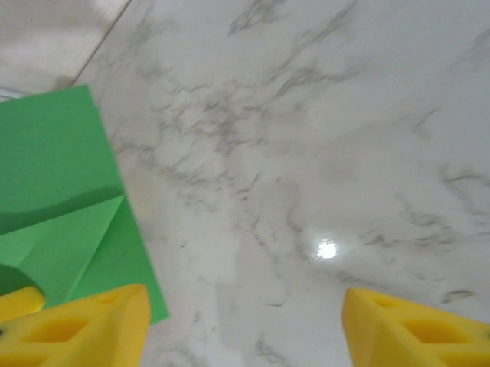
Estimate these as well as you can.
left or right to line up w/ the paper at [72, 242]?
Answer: left
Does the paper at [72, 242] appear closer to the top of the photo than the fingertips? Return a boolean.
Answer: true
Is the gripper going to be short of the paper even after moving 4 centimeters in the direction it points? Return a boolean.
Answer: true
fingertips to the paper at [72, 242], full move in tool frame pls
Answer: left: 12.1 centimeters, down: 5.0 centimeters and forward: 10.1 centimeters
